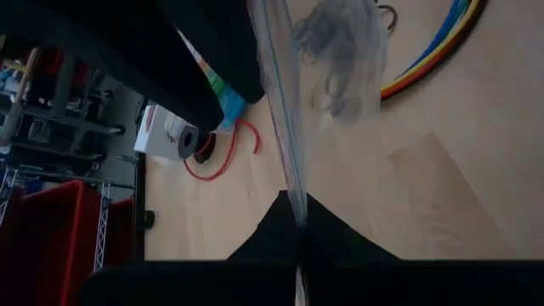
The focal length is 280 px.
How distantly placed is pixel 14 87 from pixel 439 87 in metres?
3.914

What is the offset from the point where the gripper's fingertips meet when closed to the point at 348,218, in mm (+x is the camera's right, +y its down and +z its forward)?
(62, 43, 158)

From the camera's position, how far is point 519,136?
192 mm

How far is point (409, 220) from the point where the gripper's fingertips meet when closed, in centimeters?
16.2

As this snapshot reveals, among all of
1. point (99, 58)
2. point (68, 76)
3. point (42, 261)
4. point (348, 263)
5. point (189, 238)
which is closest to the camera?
point (348, 263)

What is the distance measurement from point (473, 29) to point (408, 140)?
106 millimetres

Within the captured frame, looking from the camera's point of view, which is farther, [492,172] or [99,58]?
[492,172]

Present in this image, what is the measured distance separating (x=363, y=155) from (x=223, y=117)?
0.201 metres

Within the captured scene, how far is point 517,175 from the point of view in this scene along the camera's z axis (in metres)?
0.188

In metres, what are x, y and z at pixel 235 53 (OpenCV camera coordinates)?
(-0.011, -0.029, 0.079)

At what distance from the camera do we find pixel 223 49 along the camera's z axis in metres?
0.076

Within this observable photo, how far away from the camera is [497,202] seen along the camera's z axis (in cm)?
19.2

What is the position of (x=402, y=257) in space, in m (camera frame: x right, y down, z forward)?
(0.106, 0.084, 0.226)

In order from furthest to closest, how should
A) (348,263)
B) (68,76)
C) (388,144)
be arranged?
1. (68,76)
2. (388,144)
3. (348,263)

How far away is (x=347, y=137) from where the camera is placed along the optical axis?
0.290 metres

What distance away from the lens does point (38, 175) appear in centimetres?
289.3

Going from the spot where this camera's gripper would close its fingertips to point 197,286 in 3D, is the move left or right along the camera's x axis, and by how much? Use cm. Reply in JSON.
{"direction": "left", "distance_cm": 2.0}

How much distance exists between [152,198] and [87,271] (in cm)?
73.0

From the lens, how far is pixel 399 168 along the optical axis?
0.245m

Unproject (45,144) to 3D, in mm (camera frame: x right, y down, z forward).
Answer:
(-2518, -116, 2998)

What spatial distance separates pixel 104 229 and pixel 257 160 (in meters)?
1.078

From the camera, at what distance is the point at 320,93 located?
330 millimetres

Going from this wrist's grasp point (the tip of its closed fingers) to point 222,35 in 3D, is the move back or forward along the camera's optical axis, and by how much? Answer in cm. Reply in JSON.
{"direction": "back", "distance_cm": 3.6}

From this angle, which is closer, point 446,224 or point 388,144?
point 446,224

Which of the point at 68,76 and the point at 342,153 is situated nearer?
the point at 342,153

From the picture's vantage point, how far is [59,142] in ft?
10.270

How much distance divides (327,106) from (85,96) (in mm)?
3899
